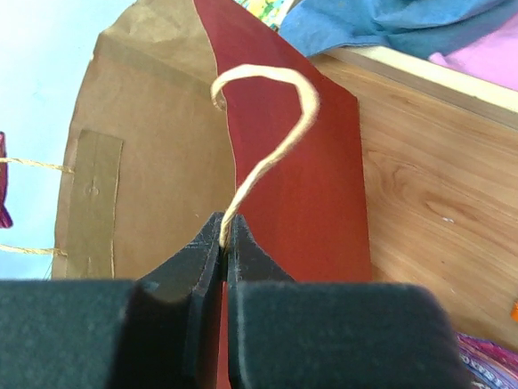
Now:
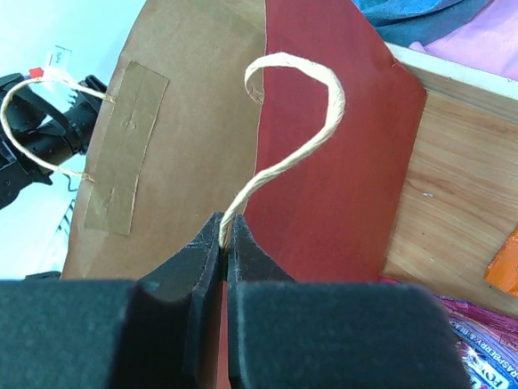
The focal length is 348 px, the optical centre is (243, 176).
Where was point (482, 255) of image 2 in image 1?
[509, 290]
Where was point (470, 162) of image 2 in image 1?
[495, 186]
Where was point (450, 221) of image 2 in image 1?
[473, 250]
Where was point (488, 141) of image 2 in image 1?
[516, 165]
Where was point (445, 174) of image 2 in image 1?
[467, 198]
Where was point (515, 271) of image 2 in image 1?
out of view
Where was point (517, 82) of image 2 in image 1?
out of view
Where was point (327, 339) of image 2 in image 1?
on the gripper
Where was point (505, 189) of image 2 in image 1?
out of view
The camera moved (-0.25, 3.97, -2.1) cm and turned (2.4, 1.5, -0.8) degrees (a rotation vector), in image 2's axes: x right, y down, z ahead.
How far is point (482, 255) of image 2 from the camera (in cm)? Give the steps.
In image 1: (509, 290)
Lens distortion: small
With the camera's turn undone = (509, 290) rotated by (-2.4, -1.5, 0.8) degrees = (497, 308)
Parallax in y = 308 − 255 = 53 px
Pixels from centre = 308 − 176 = 132 px
Depth = (focal length × move down − pixels from centre × move ahead) / parallax = (348 × 3.97 − 132 × (-2.1)) / 53 = (1381.56 − (-277.2)) / 53 = 1658.76 / 53 = 31.3 cm
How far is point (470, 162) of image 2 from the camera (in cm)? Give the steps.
In image 1: (495, 186)
Lens distortion: small
With the camera's turn undone = (495, 186) rotated by (-2.4, -1.5, 0.8) degrees = (482, 204)
Parallax in y = 204 − 162 = 42 px
Pixels from centre = 204 − 176 = 28 px
Depth = (focal length × move down − pixels from centre × move ahead) / parallax = (348 × 3.97 − 28 × (-2.1)) / 42 = (1381.56 − (-58.8)) / 42 = 1440.36 / 42 = 34.3 cm
